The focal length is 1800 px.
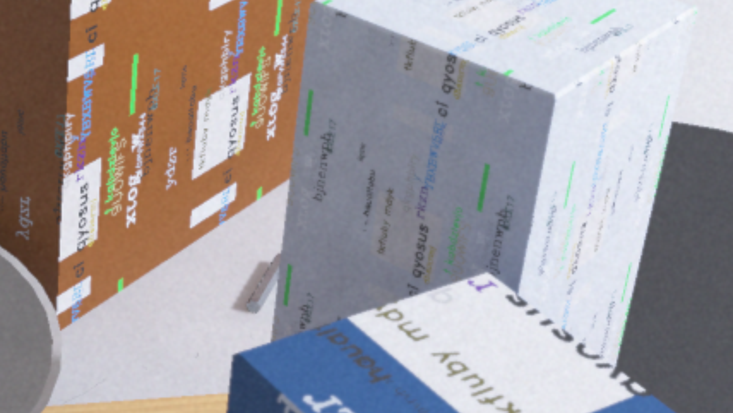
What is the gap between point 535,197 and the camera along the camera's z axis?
41.2 cm

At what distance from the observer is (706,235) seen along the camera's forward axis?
73.9cm

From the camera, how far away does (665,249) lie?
28.55 inches

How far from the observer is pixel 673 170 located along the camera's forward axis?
2.529 feet

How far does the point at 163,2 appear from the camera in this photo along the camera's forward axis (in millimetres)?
612

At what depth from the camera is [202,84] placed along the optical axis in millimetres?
655

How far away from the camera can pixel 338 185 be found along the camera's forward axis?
44.4 cm

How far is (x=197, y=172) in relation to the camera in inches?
26.56
